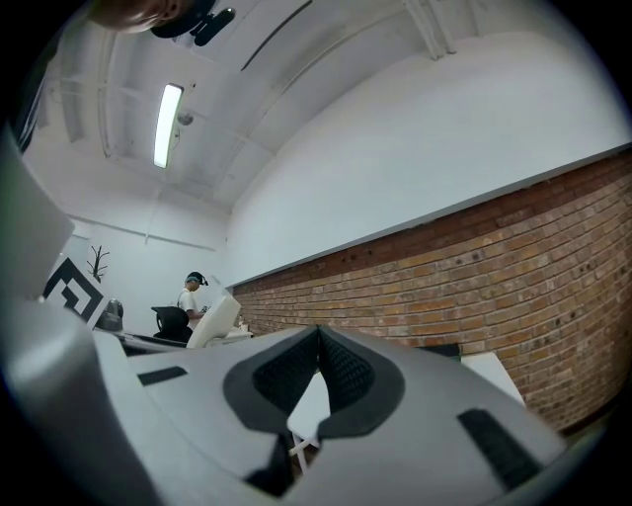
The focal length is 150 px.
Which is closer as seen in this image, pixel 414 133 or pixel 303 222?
pixel 414 133

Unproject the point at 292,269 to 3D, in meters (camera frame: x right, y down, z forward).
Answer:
(-0.234, 0.156, 1.369)

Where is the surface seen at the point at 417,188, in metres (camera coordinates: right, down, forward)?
(0.476, -0.309, 0.610)

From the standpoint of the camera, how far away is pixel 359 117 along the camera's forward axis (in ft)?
3.037

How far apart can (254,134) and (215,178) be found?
117.7 cm

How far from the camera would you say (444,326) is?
53.7 centimetres

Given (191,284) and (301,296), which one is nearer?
(301,296)

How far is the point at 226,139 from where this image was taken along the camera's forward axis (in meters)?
1.615

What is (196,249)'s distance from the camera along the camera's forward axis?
2.301m

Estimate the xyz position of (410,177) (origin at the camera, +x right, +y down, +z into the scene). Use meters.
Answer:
(0.463, -0.377, 0.635)

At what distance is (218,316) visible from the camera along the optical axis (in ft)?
0.539

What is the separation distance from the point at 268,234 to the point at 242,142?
1.486 meters

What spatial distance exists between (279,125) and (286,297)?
2.065 meters

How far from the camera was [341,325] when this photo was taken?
0.921 meters

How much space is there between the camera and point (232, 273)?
2154mm

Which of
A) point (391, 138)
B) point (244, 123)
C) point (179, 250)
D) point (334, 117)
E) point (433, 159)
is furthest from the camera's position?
point (179, 250)

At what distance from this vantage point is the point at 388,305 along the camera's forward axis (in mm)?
749

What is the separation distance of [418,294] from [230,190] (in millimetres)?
3210

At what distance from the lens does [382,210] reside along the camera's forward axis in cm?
72.3

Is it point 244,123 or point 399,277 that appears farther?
point 244,123

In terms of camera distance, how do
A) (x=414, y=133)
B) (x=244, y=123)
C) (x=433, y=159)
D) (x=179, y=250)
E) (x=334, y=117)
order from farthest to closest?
(x=179, y=250) → (x=244, y=123) → (x=334, y=117) → (x=414, y=133) → (x=433, y=159)

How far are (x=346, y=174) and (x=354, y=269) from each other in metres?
0.636

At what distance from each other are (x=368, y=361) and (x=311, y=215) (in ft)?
3.566
